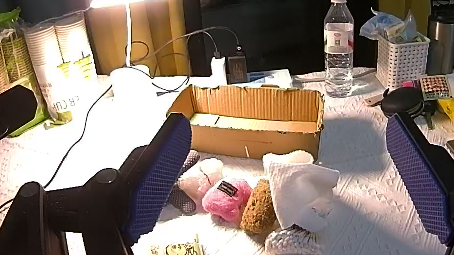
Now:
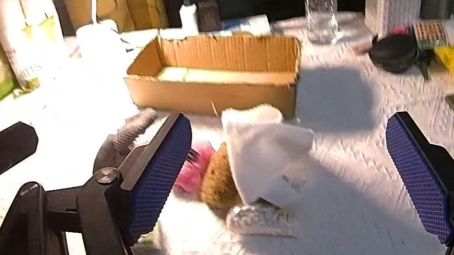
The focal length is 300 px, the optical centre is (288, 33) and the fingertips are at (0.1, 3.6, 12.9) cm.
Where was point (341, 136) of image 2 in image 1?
[357, 176]
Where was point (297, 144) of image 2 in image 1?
[325, 182]
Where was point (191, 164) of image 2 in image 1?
[230, 197]
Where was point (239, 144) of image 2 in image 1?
[280, 181]
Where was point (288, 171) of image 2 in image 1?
[317, 203]
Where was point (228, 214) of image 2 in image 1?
[267, 238]
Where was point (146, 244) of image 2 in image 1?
out of view
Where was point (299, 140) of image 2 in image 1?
[327, 178]
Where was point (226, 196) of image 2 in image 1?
[265, 223]
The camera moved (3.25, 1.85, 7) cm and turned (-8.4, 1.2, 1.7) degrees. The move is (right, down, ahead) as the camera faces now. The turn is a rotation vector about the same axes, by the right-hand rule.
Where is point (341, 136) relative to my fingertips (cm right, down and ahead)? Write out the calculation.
Same point in image 1: (357, 176)
Lens distortion: too large to triangulate
Depth by eye ≈ 36.3 cm
Right of the camera ≈ 6.9 cm
Down from the camera ≈ 13.2 cm
From the fingertips = (right, down, depth) − fingertips = (6.9, 13.2, 36.3) − (0.1, 3.6, 12.9) = (6.8, 9.6, 23.4) cm
Between the fingers? no
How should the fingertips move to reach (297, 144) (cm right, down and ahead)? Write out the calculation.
Same point in image 1: (325, 182)
Lens distortion: too large to triangulate
Depth by eye ≈ 26.6 cm
Right of the camera ≈ 0.9 cm
Down from the camera ≈ 10.4 cm
From the fingertips = (right, down, depth) − fingertips = (0.9, 10.4, 26.6) − (0.1, 3.6, 12.9) = (0.8, 6.8, 13.7) cm
Between the fingers? no
